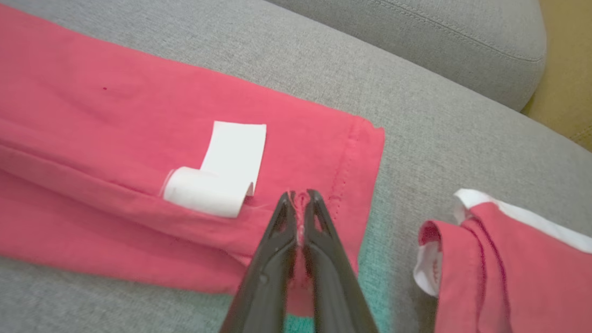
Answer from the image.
The surface at 566,145 is how far from the camera? (in mm) A rough figure will do. Answer: Approximately 237 millimeters
Let me check the distance from the surface at 566,145 to the surface at 54,90. (in mm) A rough figure will do. Answer: Approximately 383 millimeters
How far back from the lens is the surface at 54,90? (in mm) A rough figure will do. Answer: Approximately 121 millimeters
